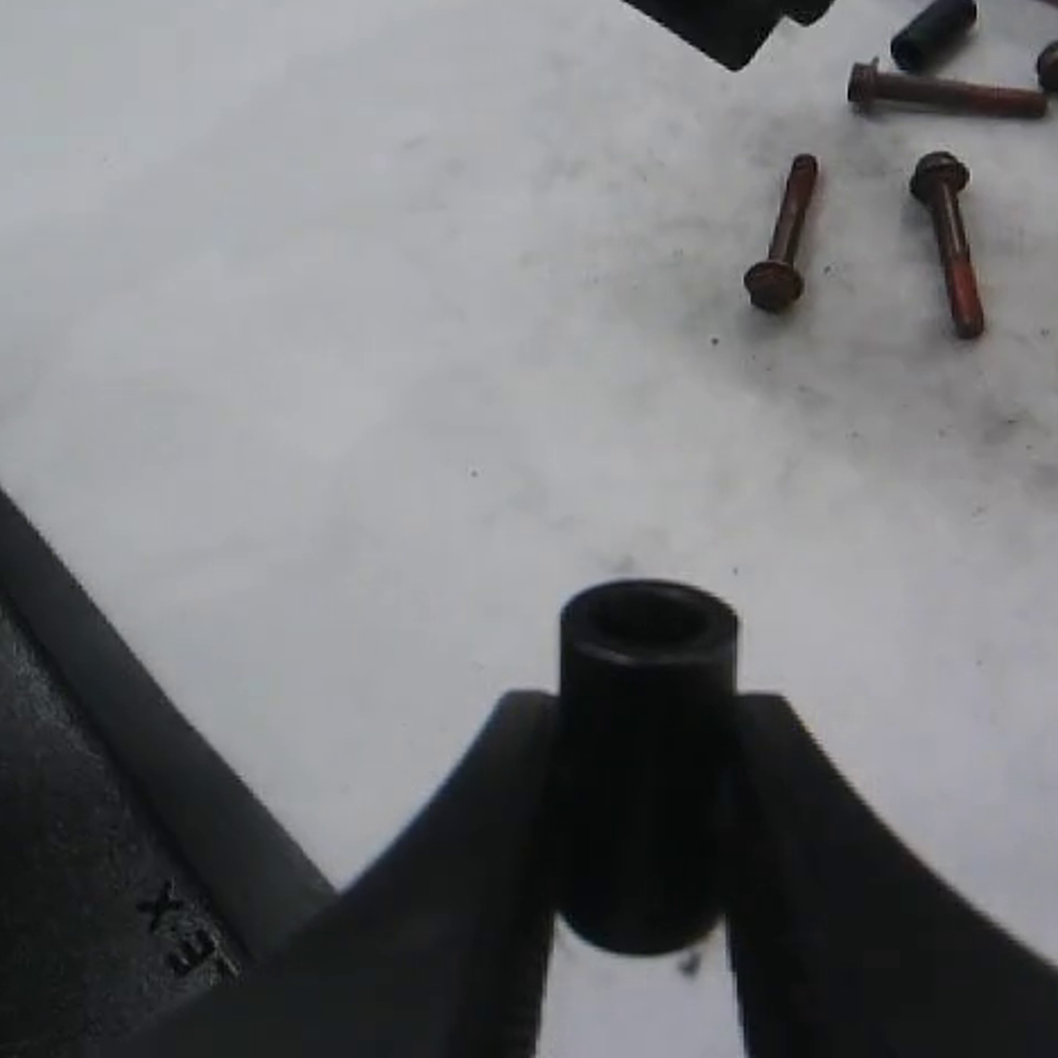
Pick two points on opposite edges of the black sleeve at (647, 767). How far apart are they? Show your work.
True size ≈ 3.7 cm
Edge pixels: (647, 582), (647, 955)
Size in the image = 955 − 582 = 373 px
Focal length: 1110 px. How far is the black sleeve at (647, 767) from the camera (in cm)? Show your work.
Distance from the camera = focal length × true size / size in the image = 1110 × 3.7 / 373 = 11.0 cm
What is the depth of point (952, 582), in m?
0.33
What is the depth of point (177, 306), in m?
0.43
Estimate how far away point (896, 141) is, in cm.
43.0
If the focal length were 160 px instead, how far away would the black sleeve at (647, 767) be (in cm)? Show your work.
Distance from the camera = focal length × true size / size in the image = 160 × 3.7 / 373 = 1.6 cm
